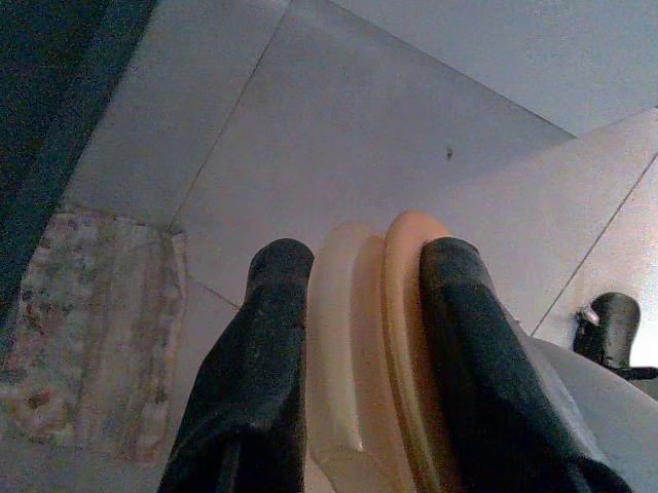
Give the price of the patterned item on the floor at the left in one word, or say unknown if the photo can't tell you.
unknown
What's the depth to the surface at (148, 468), in inches? No need to be exact. Leave out the unit.
28
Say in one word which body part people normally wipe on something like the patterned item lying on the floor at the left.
feet
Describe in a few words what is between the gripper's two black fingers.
peach and cream rounded items
Looking at this photo, is the surface at (65, 320) or the surface at (269, 336) farther from where the picture was taken?
surface at (65, 320)
Guess how far the surface at (134, 202) is from the lens. Answer in inches. No need to be exact. Leave out the unit.
27
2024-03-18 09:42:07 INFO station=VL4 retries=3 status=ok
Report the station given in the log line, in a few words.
station VL4
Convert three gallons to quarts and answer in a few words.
12 quarts
